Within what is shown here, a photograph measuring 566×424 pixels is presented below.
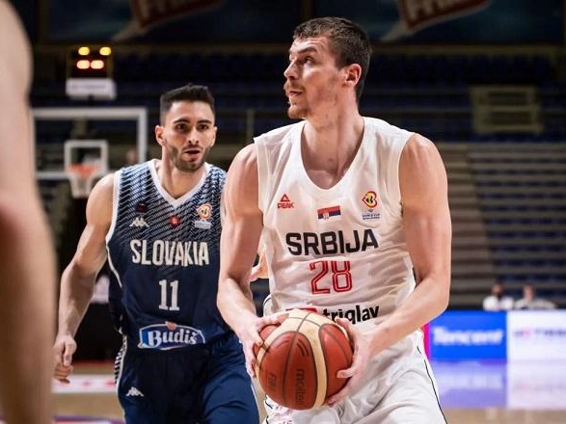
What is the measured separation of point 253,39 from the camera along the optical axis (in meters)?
17.9

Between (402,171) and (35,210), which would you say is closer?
(35,210)

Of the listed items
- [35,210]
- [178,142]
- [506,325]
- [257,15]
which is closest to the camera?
[35,210]

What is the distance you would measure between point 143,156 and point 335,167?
829cm

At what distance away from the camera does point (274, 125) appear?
16799mm

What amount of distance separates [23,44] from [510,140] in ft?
56.5

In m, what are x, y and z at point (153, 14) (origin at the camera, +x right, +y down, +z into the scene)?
(-2.42, -3.69, 17.64)

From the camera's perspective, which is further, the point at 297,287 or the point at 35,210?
the point at 297,287

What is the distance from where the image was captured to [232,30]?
1791cm

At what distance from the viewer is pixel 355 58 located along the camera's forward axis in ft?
11.0

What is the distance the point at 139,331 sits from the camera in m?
4.10

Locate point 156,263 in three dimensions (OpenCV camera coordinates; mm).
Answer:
(-553, 226, 4125)

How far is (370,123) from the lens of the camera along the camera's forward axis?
335cm

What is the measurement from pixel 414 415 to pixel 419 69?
16.1m

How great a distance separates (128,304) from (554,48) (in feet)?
53.0

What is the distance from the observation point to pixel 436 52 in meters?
18.8

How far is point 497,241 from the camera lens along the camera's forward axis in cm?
1607

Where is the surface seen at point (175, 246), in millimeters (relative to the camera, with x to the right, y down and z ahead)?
(-472, 151, 4152)

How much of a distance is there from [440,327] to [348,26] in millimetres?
9724

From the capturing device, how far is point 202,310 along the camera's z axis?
13.3 feet

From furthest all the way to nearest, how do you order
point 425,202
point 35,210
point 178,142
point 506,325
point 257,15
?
point 257,15, point 506,325, point 178,142, point 425,202, point 35,210

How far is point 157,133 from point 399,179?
1.66 metres
